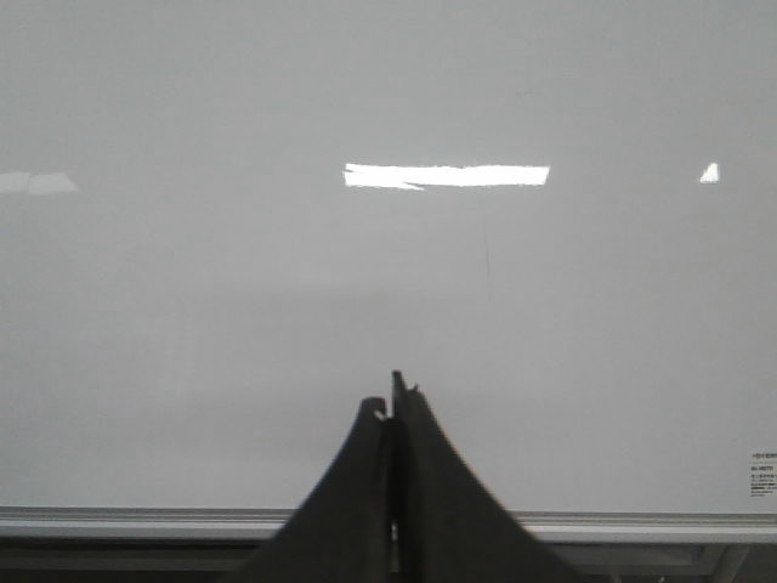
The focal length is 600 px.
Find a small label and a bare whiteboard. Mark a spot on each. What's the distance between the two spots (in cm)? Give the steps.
Small label: at (764, 471), depth ≈ 36.6 cm
Bare whiteboard: at (244, 341), depth ≈ 36.3 cm
Gap across the image ≈ 32.5 cm
Depth gap = 36.6 - 36.3 = 0.3 cm
Distance = sqrt(gap across the image^2 + depth gap^2) = sqrt(32.5^2 + 0.3^2) = 32.5 cm
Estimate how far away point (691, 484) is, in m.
0.369
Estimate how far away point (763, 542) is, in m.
0.369
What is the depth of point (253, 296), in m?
0.360
